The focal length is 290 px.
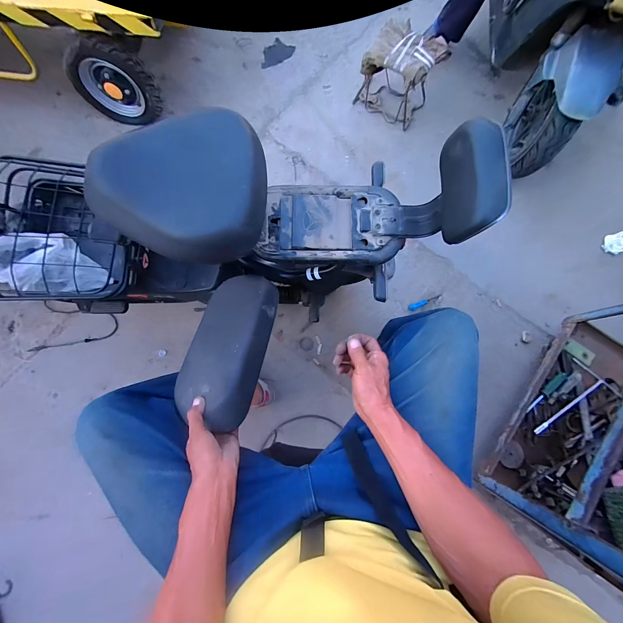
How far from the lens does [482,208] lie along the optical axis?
39.5 cm

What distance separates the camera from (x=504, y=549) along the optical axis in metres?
0.32

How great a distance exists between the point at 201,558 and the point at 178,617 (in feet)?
0.17

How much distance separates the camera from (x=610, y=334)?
0.92 meters

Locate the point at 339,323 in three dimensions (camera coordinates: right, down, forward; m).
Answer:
(0.099, 0.040, 1.027)

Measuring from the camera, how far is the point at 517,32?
90.1 cm

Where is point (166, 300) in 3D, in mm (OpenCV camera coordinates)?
(-409, -32, 807)

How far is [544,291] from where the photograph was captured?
107.3 cm

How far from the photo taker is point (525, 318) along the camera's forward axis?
1114mm

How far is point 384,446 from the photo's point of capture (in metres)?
0.43

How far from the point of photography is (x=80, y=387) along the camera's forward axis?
92.6 centimetres

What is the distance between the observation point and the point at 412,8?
130.7cm

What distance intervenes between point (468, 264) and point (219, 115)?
3.787ft

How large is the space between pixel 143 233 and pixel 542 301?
4.251 ft

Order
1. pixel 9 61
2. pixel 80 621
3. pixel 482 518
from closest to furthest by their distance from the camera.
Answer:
pixel 482 518 → pixel 80 621 → pixel 9 61

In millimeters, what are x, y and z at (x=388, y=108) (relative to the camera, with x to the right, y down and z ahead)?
(327, -864, 1210)

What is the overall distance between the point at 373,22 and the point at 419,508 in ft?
5.87

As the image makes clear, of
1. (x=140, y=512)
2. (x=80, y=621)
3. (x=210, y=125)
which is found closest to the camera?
(x=210, y=125)

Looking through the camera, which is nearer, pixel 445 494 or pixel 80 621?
pixel 445 494

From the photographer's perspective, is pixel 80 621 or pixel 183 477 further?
pixel 80 621

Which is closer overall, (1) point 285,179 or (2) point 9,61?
(1) point 285,179

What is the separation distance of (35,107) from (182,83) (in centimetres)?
60.0

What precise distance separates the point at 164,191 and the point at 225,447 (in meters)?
0.40
